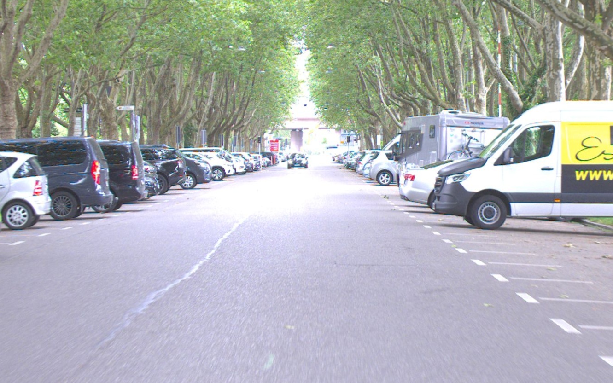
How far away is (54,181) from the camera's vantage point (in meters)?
31.5

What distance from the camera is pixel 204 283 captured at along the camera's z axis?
17.2 metres

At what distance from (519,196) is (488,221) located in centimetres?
81

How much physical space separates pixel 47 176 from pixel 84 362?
2051cm

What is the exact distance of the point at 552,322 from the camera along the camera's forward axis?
45.4 feet

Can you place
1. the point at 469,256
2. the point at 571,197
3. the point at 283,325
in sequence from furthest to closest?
the point at 571,197
the point at 469,256
the point at 283,325

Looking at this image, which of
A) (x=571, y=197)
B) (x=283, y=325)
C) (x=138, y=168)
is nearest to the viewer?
(x=283, y=325)

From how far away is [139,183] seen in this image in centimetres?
4134

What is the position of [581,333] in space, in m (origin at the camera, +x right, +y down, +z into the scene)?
(2.28, 1.17, 13.05)

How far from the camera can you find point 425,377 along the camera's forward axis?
1045 cm

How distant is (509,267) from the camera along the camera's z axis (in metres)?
20.0

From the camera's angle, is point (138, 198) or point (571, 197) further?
point (138, 198)

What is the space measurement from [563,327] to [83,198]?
78.8 feet

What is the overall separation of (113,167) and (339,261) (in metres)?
16.7

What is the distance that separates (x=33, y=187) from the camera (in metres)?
31.4

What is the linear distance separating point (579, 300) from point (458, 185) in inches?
605

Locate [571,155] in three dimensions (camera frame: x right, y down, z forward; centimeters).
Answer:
(521, -70, 3090)

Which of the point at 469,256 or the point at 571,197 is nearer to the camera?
the point at 469,256

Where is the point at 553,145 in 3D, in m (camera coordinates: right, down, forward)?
(5.12, -0.95, 32.64)

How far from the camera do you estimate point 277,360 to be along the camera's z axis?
1126cm

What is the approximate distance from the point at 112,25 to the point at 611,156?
4170 centimetres

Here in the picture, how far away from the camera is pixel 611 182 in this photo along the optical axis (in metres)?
30.9

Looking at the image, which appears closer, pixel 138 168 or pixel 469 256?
pixel 469 256
